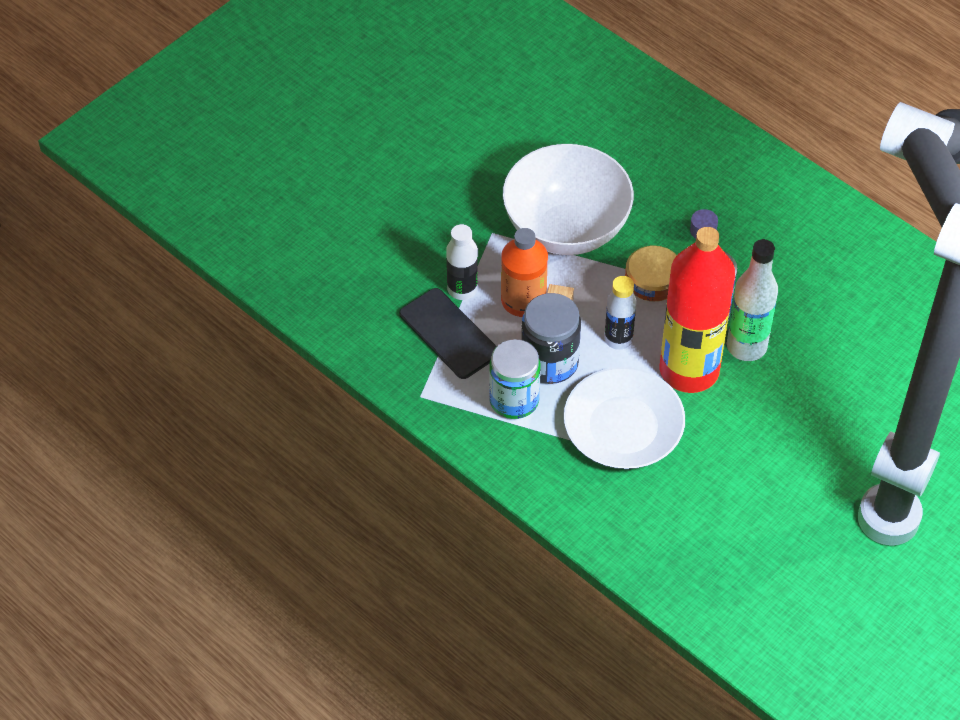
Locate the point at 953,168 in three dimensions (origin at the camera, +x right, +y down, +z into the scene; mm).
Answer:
(559, -226, 2448)

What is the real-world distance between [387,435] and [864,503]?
3.733ft

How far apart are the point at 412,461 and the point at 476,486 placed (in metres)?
0.809

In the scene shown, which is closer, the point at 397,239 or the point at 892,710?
the point at 892,710

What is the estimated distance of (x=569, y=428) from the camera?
294.0cm

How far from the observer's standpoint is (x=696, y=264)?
279.3 centimetres

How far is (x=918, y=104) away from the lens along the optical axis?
4203 millimetres

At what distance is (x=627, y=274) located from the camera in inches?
121.51

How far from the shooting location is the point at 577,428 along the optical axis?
2.950 m

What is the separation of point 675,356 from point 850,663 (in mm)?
499

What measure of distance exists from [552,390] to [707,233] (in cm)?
37.3

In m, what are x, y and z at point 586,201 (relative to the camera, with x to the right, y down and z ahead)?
(0.164, -0.244, 3.197)

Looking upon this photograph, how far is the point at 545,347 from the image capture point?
293.1cm

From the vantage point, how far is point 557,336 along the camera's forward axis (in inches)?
114.78

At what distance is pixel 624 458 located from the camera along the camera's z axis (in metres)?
2.927

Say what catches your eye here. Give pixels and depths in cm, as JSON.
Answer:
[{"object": "jar", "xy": [514, 379], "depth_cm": 289.2}, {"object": "bowl", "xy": [568, 197], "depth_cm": 320.2}]

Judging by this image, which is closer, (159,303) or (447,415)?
(447,415)

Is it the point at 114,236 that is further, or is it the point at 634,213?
the point at 114,236
